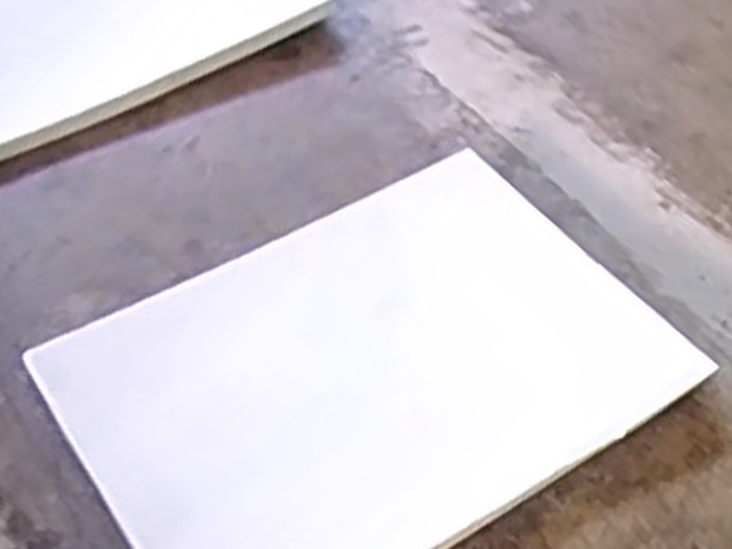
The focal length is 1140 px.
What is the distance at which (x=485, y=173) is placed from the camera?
2.244 feet

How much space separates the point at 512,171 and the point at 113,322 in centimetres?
24.3

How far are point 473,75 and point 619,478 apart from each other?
324mm

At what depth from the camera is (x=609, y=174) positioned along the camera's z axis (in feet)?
2.218

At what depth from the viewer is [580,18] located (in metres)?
0.793

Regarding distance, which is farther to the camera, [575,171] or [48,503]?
[575,171]

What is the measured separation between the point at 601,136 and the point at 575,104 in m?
0.036

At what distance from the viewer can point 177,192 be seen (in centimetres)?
71.1

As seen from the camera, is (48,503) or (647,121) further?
(647,121)

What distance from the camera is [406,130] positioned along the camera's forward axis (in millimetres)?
725

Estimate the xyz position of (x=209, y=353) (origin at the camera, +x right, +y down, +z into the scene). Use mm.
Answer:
(-77, 40, 608)

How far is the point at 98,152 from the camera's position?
759 millimetres

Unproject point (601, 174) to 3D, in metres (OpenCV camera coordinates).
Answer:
(0.144, -0.061, 0.677)

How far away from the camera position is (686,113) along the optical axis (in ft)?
2.300

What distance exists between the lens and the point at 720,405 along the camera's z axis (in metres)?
0.552

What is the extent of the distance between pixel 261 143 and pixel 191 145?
0.044m

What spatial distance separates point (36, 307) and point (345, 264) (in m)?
0.169

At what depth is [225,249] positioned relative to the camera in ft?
2.206

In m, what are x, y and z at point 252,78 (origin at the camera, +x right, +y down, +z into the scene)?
(-0.072, -0.131, 0.780)

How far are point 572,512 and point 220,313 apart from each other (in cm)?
21.9
